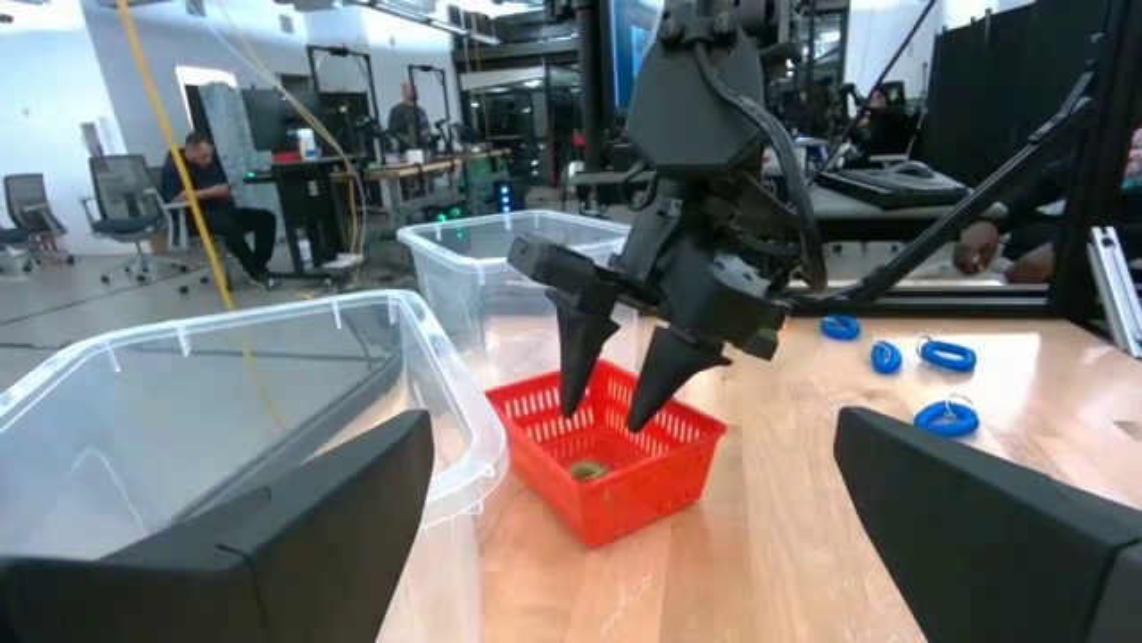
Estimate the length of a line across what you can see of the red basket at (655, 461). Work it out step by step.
Actual size ≈ 12.7 cm
Opposite edges: (520, 476), (701, 412)
Size in the image = sqrt((701 - 520)^2 + (476 - 412)^2) = 192 px
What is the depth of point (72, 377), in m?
0.289
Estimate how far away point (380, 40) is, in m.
4.387
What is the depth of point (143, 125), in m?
4.001
